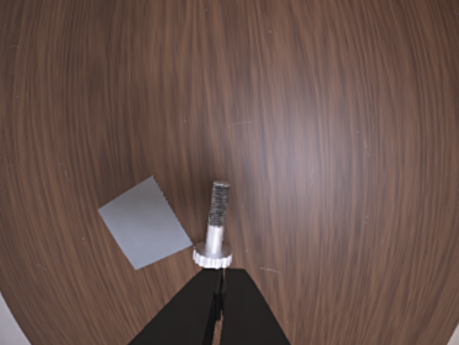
Query: How much do the fingers need to go left or right to get in line with the tile @ (x=145, y=224) in inches? Round it. Spell it out.
Result: Four inches left
Query: How far laterally do the gripper fingers have to travel to be aligned with the spot at (x=371, y=255) in inches? Round it. Spell it out.
Result: Seven inches right
Query: what correction lines the end effector up with the spot at (x=115, y=310)? horizontal and vertical
I need it in inches. Round it. Spell it out.
Result: Seven inches left, six inches down
Query: How far does the hand have to reach forward to get level with the tile @ (x=145, y=224) in inches? Round it. Spell it out.
Result: Five inches
Query: I need the offset from my fingertips to the spot at (x=28, y=59) along my own left/right, up/down and forward/back axes. I need it in inches. Round it. Spell it out.
Result: Eleven inches left, eight inches up, four inches forward
Query: Do you know how far the fingertips are from the bolt @ (x=215, y=231) in inches? Round it. Spell it out.
Result: Four inches
